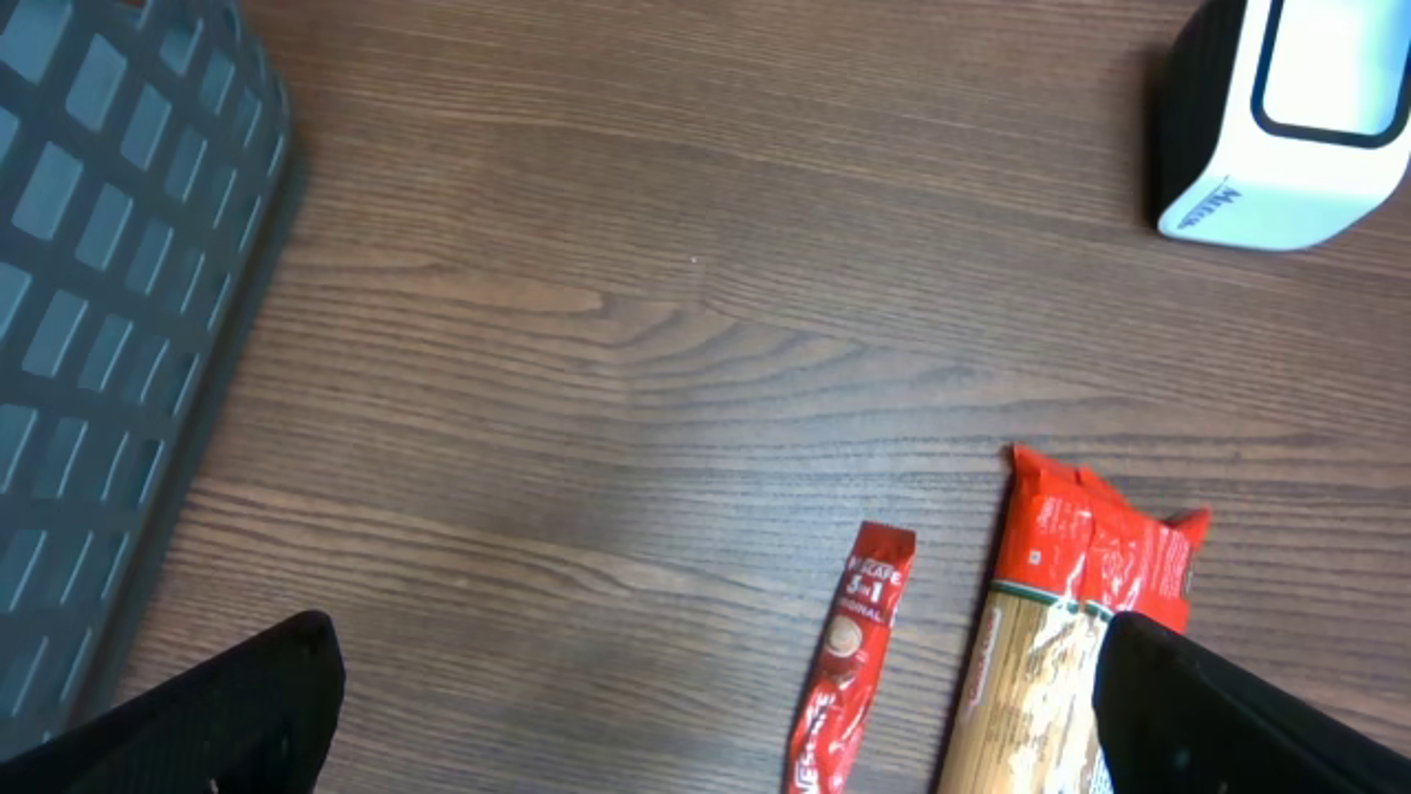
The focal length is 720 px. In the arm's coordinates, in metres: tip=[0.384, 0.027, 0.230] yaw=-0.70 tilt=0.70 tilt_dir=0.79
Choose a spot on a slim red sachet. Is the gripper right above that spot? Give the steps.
Slim red sachet: at (825, 739)
Where the gripper would land: (672, 601)
Offset right in the image ≈ 0.068 m
Offset up in the image ≈ -0.057 m
Image right, in the arm's axes = (cos(yaw), sin(yaw)) = (cos(-0.70), sin(-0.70)) = (0.765, -0.644)
Image up, in the arm's axes = (-sin(yaw), cos(yaw)) = (0.644, 0.765)
Move = offset right × image right + offset up × image up = 0.068 × (0.765, -0.644) + (-0.057) × (0.644, 0.765) = (0.015, -0.087) m
Target = tip + move = (0.384, 0.027) + (0.015, -0.087) = (0.399, -0.060) m
Distance to move = √(0.015² + (-0.087)²) = 0.088 m
Lined up (within 0.02 m)? 0.088 ≥ 0.02, so no
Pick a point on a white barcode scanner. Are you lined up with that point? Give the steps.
White barcode scanner: at (1286, 102)
Where the gripper would land: (672, 601)
Offset right in the image ≈ 0.271 m
Offset up in the image ≈ 0.220 m
Image right, in the arm's axes = (cos(yaw), sin(yaw)) = (cos(-0.70), sin(-0.70)) = (0.765, -0.644)
Image up, in the arm's axes = (-sin(yaw), cos(yaw)) = (0.644, 0.765)
Move = offset right × image right + offset up × image up = 0.271 × (0.765, -0.644) + 0.220 × (0.644, 0.765) = (0.349, -0.006) m
Target = tip + move = (0.384, 0.027) + (0.349, -0.006) = (0.733, 0.021) m
Distance to move = √(0.349² + (-0.006)²) = 0.349 m
Lined up (within 0.02 m)? 0.349 ≥ 0.02, so no
